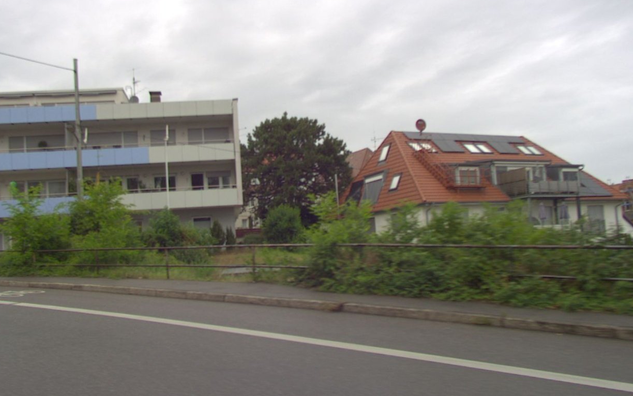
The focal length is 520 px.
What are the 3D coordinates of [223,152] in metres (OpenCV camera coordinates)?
(-5.76, -2.71, 31.54)

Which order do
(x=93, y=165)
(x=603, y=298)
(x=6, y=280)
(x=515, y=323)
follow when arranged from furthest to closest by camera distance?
(x=93, y=165) → (x=6, y=280) → (x=603, y=298) → (x=515, y=323)

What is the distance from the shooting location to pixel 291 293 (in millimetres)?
9842

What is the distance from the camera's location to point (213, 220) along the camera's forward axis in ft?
99.5

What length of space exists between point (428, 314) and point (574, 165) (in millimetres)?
39867

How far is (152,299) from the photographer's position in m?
10.4

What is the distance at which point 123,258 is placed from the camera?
1547 cm

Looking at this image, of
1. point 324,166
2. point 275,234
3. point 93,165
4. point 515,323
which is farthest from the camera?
point 324,166

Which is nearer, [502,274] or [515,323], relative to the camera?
[515,323]

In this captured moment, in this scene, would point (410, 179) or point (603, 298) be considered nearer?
point (603, 298)

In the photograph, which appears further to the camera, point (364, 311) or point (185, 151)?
point (185, 151)

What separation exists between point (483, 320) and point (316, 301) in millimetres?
2774

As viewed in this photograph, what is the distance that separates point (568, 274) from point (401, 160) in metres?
31.4

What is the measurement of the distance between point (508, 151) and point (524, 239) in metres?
38.8

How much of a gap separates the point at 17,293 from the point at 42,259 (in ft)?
16.5

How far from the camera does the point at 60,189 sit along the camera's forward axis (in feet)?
102

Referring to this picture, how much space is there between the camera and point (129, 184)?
121 ft

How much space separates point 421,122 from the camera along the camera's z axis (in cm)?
4464

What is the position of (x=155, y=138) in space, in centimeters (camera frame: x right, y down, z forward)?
(-1038, -376, 3245)

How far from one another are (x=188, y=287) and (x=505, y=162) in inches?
1317

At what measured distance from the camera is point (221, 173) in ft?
108

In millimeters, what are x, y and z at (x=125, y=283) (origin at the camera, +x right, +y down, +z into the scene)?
(-4725, 2055, 12211)

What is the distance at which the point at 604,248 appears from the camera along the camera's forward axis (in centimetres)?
867
